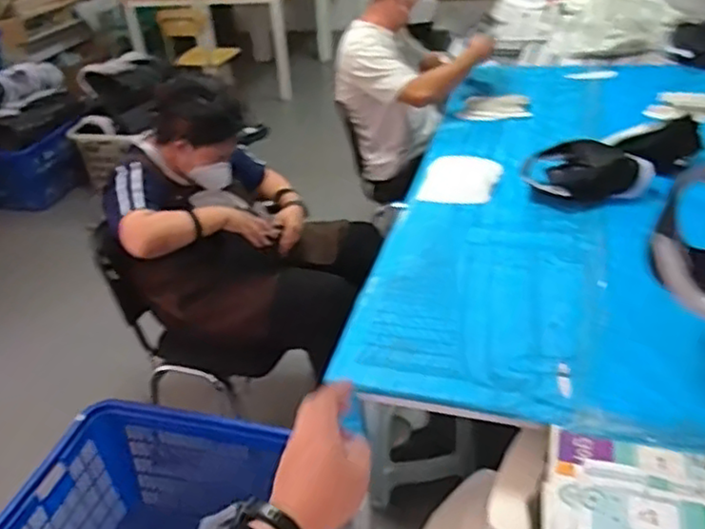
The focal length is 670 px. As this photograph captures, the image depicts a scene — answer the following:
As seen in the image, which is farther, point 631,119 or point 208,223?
point 631,119

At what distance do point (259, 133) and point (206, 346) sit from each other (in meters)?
0.62

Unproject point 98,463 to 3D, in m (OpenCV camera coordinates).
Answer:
(-0.698, 0.547, 1.814)

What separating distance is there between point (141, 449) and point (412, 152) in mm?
1425

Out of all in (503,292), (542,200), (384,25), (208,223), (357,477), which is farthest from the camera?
(384,25)

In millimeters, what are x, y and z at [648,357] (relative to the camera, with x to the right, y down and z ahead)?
(558, 175, 1304)

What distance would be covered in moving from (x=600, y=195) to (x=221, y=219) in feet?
3.20

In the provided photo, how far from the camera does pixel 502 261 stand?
5.124 ft

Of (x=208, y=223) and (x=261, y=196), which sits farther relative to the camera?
(x=261, y=196)

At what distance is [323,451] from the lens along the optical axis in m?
0.58

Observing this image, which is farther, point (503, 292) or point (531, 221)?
point (531, 221)

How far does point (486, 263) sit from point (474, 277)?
55mm

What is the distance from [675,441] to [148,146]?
4.594 ft

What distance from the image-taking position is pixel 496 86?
2484 mm

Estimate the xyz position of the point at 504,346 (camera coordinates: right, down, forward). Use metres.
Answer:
(0.296, 0.160, 1.331)

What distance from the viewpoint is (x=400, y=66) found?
2401 mm

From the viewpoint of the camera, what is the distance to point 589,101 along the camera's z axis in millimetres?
2336

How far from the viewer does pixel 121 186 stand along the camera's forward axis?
5.504ft

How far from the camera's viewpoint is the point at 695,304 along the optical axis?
45.09 inches

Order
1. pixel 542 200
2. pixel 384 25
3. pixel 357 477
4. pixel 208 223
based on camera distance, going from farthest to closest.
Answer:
pixel 384 25 → pixel 542 200 → pixel 208 223 → pixel 357 477

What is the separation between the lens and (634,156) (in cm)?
182.4

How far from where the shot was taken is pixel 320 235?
6.544ft

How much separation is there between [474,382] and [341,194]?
1481 mm
